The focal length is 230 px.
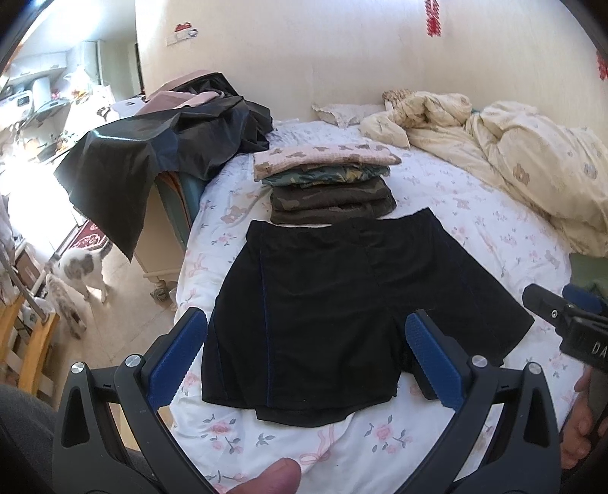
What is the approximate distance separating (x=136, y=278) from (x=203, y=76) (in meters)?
1.228

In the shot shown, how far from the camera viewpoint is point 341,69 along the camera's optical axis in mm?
1277

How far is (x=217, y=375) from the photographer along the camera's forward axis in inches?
9.14

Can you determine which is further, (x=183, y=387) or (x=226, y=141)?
(x=226, y=141)

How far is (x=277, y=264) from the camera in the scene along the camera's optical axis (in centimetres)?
38.8

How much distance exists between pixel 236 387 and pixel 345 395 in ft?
0.406

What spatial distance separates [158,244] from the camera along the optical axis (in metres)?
0.751

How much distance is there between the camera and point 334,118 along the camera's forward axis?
1.259 meters

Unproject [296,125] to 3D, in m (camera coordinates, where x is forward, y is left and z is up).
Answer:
(1.313, 0.057, 0.726)

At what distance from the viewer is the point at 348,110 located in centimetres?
131.3

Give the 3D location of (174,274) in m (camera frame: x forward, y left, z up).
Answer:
(0.867, 0.546, -0.127)

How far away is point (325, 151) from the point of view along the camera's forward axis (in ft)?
1.606

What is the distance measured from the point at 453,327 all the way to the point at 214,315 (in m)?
0.337

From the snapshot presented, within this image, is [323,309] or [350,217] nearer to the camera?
[323,309]

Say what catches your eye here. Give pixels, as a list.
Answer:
- crumpled cream duvet (513, 159)
- cat (79, 266)

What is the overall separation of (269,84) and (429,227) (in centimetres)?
141.4

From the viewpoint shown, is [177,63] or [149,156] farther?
[177,63]

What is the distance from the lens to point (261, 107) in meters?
1.004
